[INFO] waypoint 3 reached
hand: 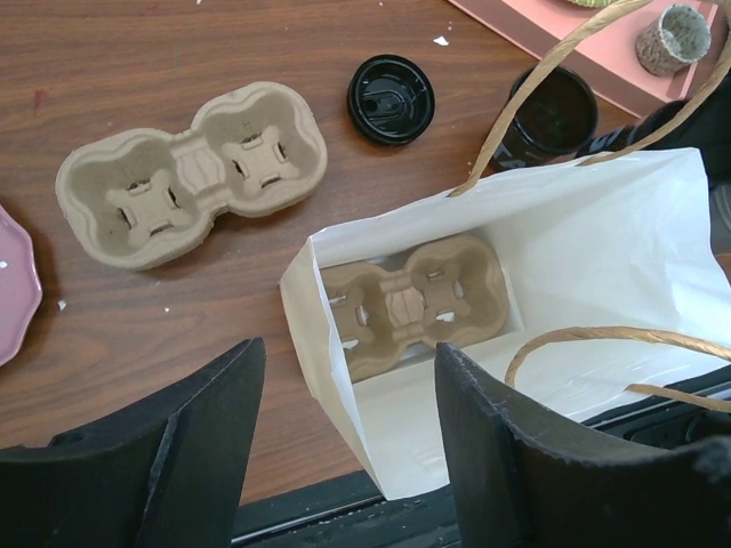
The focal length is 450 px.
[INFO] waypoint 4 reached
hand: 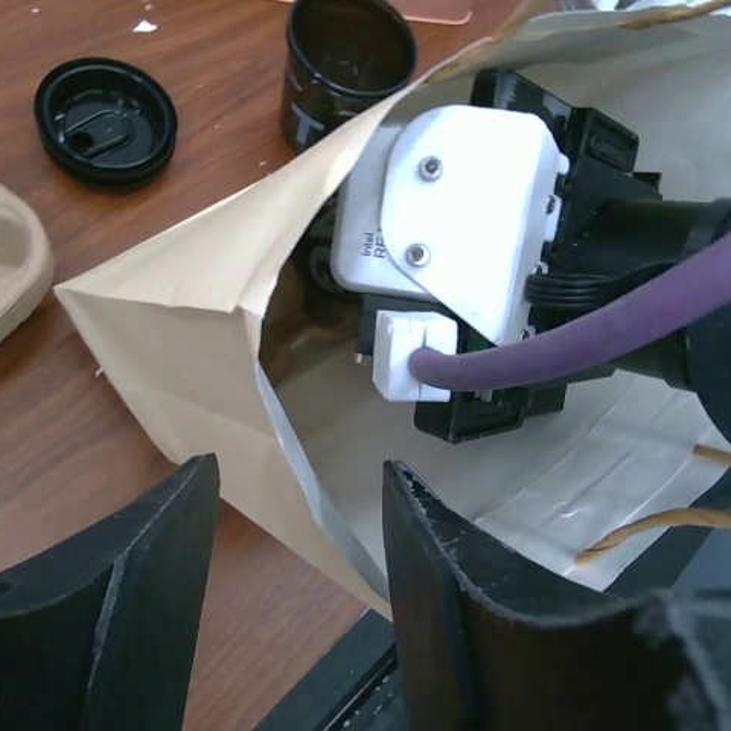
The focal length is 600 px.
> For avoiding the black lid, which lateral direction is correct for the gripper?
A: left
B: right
B
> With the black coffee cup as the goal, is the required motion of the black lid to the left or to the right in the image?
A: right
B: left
A
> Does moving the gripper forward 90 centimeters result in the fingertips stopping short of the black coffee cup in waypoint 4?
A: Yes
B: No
B
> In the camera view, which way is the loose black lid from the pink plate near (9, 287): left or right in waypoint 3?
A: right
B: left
A
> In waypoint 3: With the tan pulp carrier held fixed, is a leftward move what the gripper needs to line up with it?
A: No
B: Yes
A
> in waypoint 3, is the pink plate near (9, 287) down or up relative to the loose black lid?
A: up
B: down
B
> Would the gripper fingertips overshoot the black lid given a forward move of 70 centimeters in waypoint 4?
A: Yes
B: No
A
